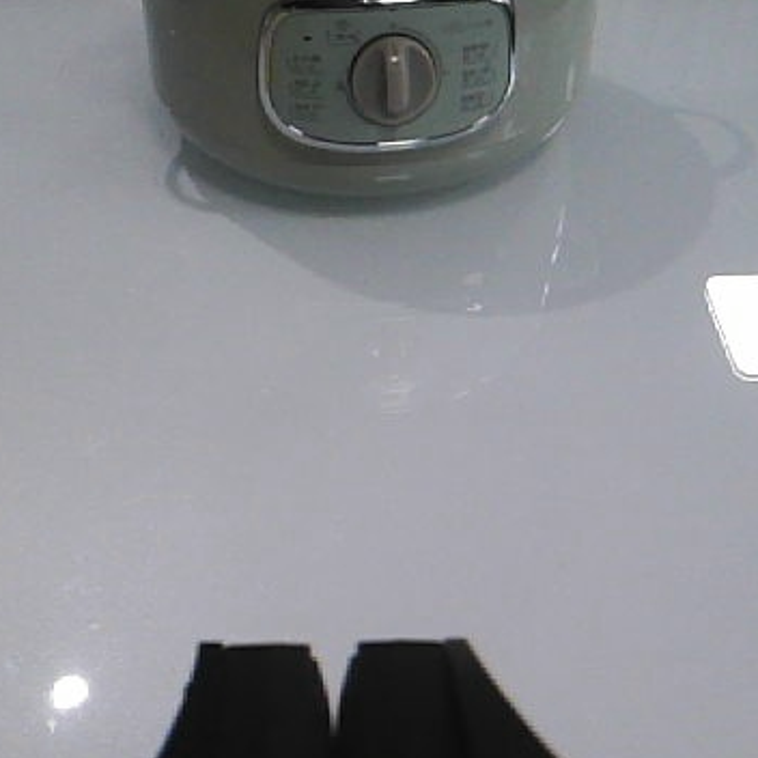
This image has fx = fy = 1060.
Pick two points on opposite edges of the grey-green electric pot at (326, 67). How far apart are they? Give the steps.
True size ≈ 22.7 cm
Edge pixels: (153, 69), (584, 69)
Size in pixels = 584 − 153 = 431 px
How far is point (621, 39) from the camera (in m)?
0.70
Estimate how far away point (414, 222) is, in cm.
56.4
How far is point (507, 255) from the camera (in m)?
0.54
